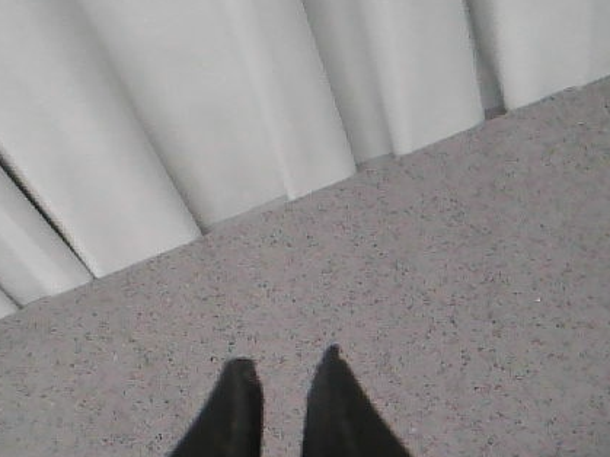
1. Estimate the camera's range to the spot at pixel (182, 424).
54.2cm
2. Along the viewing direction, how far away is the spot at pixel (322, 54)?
60.3cm
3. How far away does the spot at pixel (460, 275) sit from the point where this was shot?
57.5cm
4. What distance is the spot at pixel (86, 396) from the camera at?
57.7cm
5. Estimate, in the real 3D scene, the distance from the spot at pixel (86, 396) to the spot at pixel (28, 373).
6.5cm
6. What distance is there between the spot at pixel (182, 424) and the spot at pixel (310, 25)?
32.9cm
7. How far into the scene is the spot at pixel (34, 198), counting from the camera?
58.6cm
